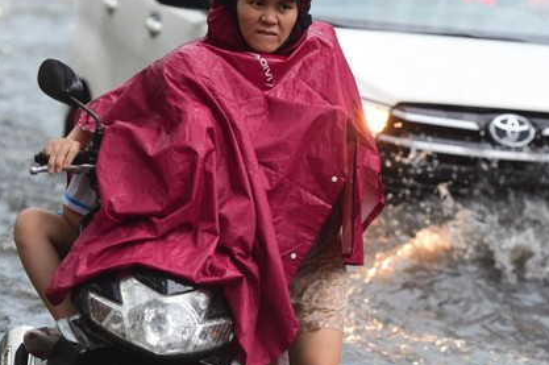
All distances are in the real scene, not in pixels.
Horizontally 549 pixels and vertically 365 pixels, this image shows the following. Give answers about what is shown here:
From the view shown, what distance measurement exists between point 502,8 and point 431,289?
2.48m

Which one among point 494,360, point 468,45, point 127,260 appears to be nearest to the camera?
point 127,260

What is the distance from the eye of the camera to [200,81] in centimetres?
932

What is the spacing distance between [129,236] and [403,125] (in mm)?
7050

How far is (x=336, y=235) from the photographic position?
395 inches

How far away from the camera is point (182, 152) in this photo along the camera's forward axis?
9.08m

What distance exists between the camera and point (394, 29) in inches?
691

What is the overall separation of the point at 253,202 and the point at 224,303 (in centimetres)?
29

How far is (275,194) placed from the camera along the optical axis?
9477mm

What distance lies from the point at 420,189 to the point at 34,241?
6.34m

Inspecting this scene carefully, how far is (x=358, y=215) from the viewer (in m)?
9.88

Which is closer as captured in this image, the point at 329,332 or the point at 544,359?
the point at 329,332

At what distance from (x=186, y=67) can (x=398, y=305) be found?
6.66 meters

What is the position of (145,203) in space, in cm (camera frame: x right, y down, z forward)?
(-32, 5, 907)

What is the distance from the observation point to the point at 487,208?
16366 mm

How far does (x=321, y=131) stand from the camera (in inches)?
377

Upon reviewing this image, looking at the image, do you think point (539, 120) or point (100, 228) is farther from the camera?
point (539, 120)

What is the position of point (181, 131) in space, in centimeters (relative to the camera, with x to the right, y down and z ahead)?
(-24, -13, 915)

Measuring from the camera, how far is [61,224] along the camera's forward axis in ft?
33.0

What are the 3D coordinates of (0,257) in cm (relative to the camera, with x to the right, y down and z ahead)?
(-127, 35, 1682)

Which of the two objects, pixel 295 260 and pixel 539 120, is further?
pixel 539 120

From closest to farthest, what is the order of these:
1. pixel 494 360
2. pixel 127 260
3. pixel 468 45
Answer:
1. pixel 127 260
2. pixel 494 360
3. pixel 468 45

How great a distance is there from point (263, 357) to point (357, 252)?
0.71 metres
